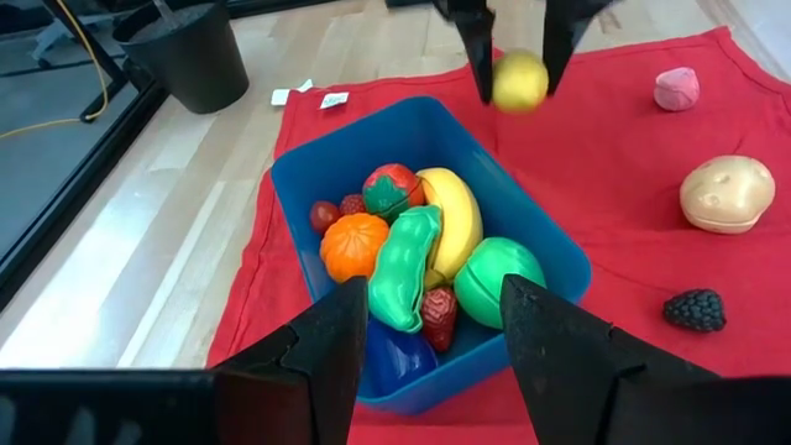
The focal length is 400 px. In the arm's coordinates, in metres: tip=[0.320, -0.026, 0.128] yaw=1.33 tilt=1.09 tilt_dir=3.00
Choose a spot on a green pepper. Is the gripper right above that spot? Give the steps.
Green pepper: pixel (407, 265)
Going straight down, the gripper lands at: (466, 432)
Gap right in the image ≈ -0.022 m
Gap up in the image ≈ 0.072 m
Image right, in the arm's axes = (cos(yaw), sin(yaw)) = (cos(1.33), sin(1.33)) = (0.238, 0.971)
Image up, in the arm's axes = (-sin(yaw), cos(yaw)) = (-0.971, 0.238)
Move = gap right × image right + gap up × image up = -0.022 × (0.238, 0.971) + 0.072 × (-0.971, 0.238) = (-0.075, -0.004) m
New position = tip + move = (0.320, -0.026) + (-0.075, -0.004) = (0.245, -0.030) m
Distance to move = √((-0.075)² + (-0.004)²) = 0.075 m
Lined up (within 0.02 m)? 0.075 ≥ 0.02, so no
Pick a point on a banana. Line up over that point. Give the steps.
Banana: pixel (460, 215)
Going straight down, the gripper lands at: (466, 432)
Gap right in the image ≈ 0.011 m
Gap up in the image ≈ 0.118 m
Image right, in the arm's axes = (cos(yaw), sin(yaw)) = (cos(1.33), sin(1.33)) = (0.238, 0.971)
Image up, in the arm's axes = (-sin(yaw), cos(yaw)) = (-0.971, 0.238)
Move = gap right × image right + gap up × image up = 0.011 × (0.238, 0.971) + 0.118 × (-0.971, 0.238) = (-0.112, 0.039) m
New position = tip + move = (0.320, -0.026) + (-0.112, 0.039) = (0.208, 0.013) m
Distance to move = √((-0.112)² + 0.039²) = 0.119 m
Already lined up (within 0.02 m)? 0.119 ≥ 0.02, so no
